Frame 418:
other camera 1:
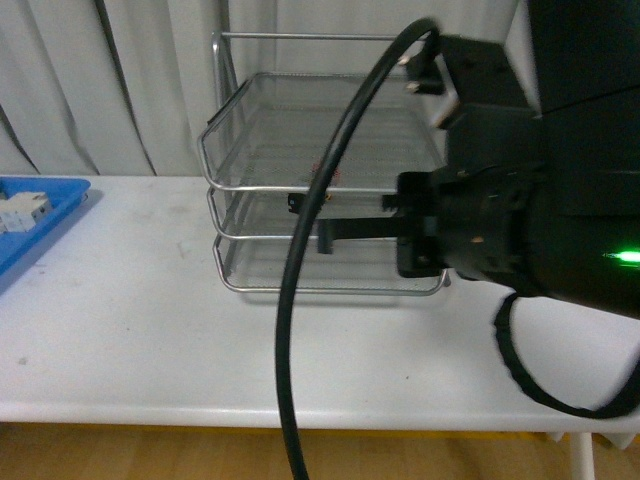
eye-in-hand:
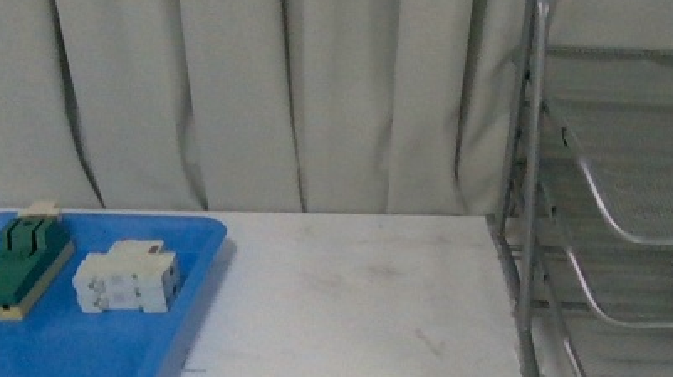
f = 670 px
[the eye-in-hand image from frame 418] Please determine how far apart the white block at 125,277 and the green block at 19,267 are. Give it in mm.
~103 millimetres
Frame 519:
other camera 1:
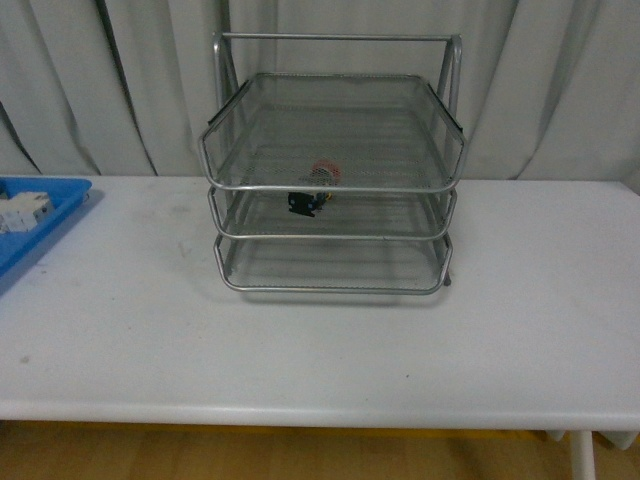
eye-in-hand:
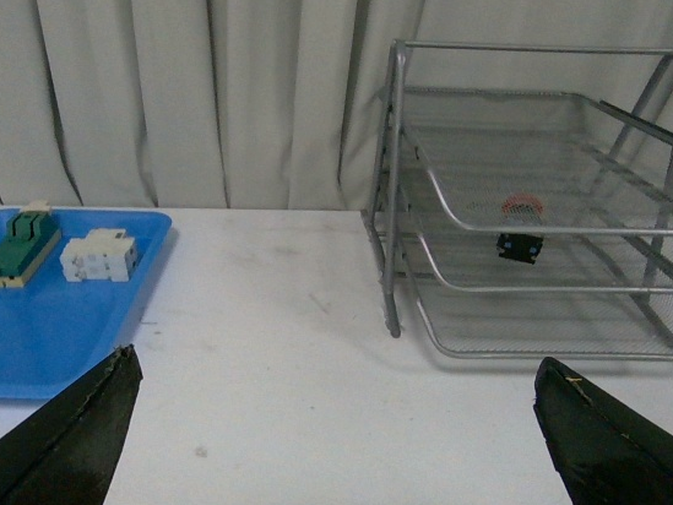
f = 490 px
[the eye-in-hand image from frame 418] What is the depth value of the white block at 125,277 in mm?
~556 millimetres
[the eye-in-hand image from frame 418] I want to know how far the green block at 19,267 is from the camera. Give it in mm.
~576 millimetres
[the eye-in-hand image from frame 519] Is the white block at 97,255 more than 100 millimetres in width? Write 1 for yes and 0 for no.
0
